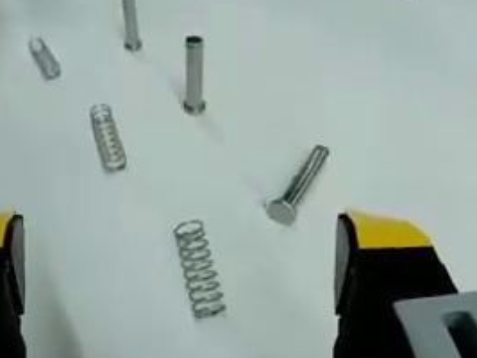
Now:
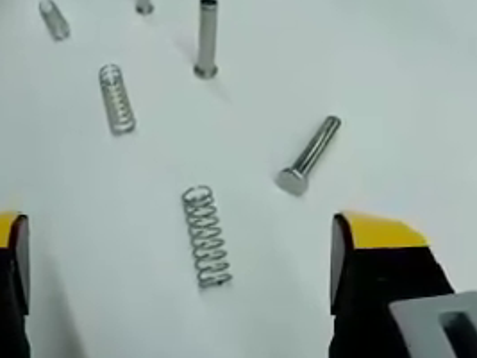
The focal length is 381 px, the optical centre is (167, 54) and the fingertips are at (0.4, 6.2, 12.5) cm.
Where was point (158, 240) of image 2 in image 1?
[152, 274]
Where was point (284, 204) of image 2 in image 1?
[275, 234]
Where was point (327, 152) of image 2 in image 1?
[316, 182]
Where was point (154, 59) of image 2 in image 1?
[144, 96]
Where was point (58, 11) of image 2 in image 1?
[48, 50]
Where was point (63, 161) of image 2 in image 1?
[57, 198]
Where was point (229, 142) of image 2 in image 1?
[219, 176]
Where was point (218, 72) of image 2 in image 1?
[207, 108]
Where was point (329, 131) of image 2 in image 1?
[317, 161]
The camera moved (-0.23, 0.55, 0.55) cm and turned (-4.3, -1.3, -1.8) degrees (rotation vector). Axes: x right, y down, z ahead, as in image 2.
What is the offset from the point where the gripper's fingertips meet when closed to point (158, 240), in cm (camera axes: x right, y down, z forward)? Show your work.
In image 1: (152, 274)
Lens distortion: too large to triangulate
Depth ≈ 16.9 cm
Right of the camera ≈ -0.5 cm
Down from the camera ≈ 9.0 cm
Offset = (right, down, depth) - fingertips = (-0.5, 9.0, 16.9) - (0.4, 6.2, 12.5) = (-0.9, 2.8, 4.4) cm
Between the fingers? no
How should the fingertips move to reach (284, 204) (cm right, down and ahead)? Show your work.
In image 1: (275, 234)
Lens distortion: too large to triangulate
Depth ≈ 18.3 cm
Right of the camera ≈ 6.2 cm
Down from the camera ≈ 7.9 cm
Offset = (right, down, depth) - fingertips = (6.2, 7.9, 18.3) - (0.4, 6.2, 12.5) = (5.8, 1.7, 5.8) cm
Between the fingers? no
